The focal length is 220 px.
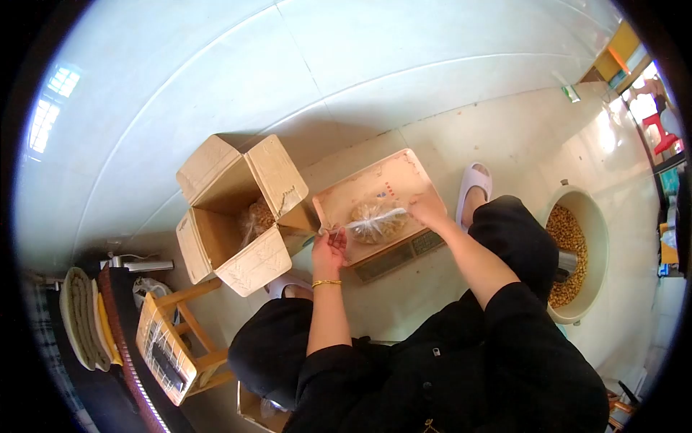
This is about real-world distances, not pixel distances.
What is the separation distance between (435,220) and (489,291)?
0.183 m

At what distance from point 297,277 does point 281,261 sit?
0.244 meters

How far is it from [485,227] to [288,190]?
0.416 m

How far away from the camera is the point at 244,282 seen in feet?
1.498

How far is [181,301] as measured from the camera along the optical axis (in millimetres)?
563

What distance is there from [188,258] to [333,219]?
0.431 meters

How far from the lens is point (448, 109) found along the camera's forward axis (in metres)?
0.735

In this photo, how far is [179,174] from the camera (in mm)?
447

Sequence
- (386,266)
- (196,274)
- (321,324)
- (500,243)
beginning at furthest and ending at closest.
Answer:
(386,266)
(196,274)
(321,324)
(500,243)

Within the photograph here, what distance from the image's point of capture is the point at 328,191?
0.654 m

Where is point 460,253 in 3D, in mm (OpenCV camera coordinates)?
(196, 57, 370)

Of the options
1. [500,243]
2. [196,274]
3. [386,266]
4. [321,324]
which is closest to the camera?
[500,243]

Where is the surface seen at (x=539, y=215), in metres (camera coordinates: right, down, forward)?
(0.429, -0.017, 0.380)

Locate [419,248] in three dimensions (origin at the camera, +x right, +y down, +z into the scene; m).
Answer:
(0.203, 0.081, 0.663)

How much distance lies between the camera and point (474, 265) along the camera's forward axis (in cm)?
33.5

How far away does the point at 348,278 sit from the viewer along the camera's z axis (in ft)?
2.163

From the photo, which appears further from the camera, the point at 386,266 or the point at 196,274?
the point at 386,266

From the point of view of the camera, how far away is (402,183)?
616mm

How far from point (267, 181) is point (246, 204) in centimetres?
24.4

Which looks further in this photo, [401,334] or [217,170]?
[401,334]

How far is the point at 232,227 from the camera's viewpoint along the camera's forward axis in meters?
0.618

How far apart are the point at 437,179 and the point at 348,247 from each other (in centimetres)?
38.7

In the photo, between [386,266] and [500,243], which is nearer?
[500,243]
